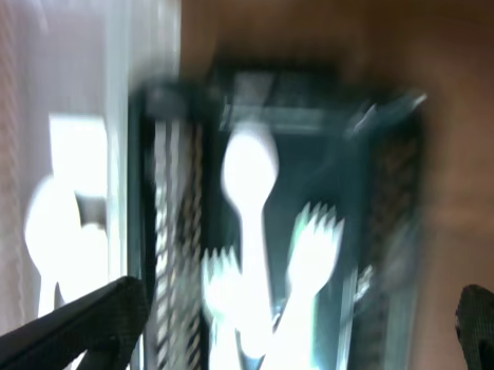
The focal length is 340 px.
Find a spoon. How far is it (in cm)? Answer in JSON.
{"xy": [251, 157], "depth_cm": 22.0}
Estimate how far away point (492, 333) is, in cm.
7.8
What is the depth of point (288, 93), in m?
0.215
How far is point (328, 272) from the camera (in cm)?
23.3
